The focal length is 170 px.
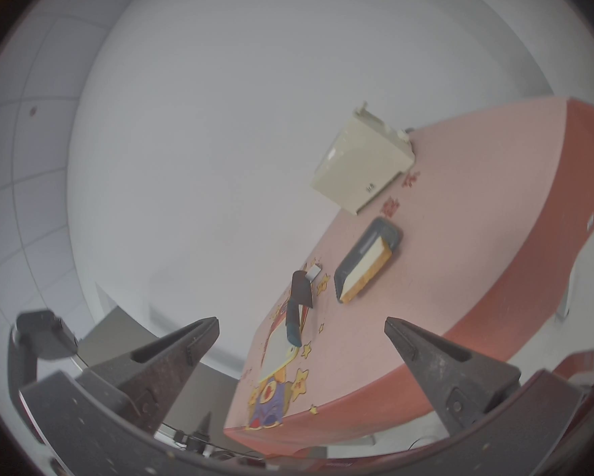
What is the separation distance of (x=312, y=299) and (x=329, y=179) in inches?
11.97

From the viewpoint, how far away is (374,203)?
39.9 cm

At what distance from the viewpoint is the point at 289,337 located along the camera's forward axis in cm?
30.0

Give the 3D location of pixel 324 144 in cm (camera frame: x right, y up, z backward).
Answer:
(9.9, 33.3, -57.6)

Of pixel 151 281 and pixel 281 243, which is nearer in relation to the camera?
pixel 281 243

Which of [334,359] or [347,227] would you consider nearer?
[334,359]

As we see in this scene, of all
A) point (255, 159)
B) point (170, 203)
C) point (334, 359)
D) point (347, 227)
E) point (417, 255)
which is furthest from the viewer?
point (170, 203)

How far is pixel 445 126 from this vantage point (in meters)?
0.244

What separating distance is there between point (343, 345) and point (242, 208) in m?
0.617

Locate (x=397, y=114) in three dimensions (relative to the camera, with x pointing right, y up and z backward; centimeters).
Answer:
(36.2, 44.6, -49.4)

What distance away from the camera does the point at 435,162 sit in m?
0.236

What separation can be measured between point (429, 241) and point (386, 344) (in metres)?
0.134

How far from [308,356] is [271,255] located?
50.2cm

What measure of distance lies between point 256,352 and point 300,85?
3.462 ft

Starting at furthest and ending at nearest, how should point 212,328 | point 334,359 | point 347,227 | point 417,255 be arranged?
point 347,227 → point 334,359 → point 417,255 → point 212,328

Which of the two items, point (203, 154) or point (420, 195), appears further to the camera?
point (203, 154)

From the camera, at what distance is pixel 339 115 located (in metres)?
0.531

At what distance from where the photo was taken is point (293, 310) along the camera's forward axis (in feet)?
1.165

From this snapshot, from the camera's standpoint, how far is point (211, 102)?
0.555m

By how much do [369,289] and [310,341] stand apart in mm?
169

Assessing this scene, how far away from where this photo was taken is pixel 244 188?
66.7 centimetres

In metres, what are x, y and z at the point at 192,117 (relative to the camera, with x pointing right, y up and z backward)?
(-0.444, 0.504, -0.580)

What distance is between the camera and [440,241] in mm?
168
